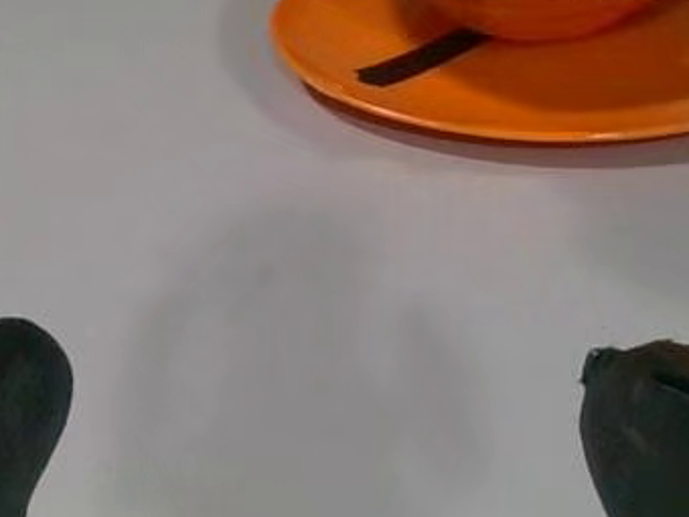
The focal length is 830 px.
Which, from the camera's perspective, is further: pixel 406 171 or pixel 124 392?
pixel 406 171

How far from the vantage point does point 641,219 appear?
27.9cm

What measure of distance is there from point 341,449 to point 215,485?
3.6 cm

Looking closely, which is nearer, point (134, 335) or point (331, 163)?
point (134, 335)

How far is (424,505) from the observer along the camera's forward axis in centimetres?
21.5

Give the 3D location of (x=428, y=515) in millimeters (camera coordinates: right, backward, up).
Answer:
(22, -213, -66)

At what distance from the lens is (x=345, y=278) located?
0.897 feet

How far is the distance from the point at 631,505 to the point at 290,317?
17.8 cm

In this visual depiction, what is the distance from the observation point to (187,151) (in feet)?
1.087

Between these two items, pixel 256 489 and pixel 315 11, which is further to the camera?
pixel 315 11

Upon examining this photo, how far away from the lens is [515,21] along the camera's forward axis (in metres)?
0.321

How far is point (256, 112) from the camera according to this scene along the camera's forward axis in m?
0.343

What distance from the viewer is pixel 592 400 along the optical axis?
10.4 centimetres

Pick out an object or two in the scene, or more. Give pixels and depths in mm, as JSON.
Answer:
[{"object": "dark strip", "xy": [416, 57], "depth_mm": 343}]

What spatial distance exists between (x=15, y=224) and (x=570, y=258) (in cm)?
20.4

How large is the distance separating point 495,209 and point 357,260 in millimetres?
50

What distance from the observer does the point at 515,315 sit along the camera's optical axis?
0.256 meters

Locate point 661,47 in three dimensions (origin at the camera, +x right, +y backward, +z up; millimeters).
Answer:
(122, -338, 81)
